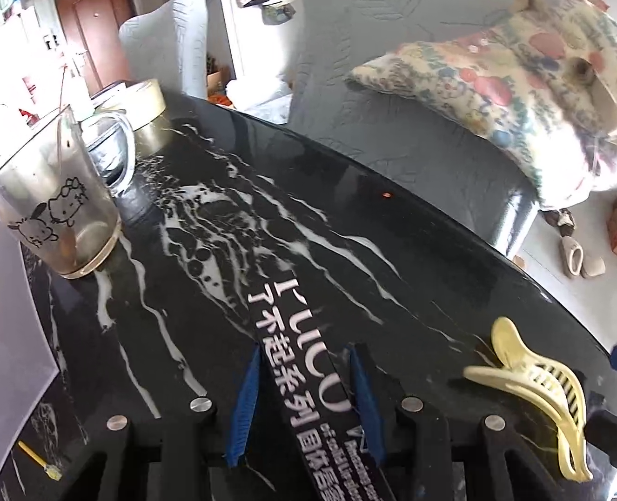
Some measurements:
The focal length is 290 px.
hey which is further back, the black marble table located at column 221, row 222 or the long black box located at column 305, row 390 black marble table
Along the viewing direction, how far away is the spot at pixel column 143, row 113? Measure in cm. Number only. 31.2
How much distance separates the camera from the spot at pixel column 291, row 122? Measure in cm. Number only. 44.9
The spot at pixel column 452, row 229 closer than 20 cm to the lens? Yes
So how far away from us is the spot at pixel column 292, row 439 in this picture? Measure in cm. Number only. 10.4
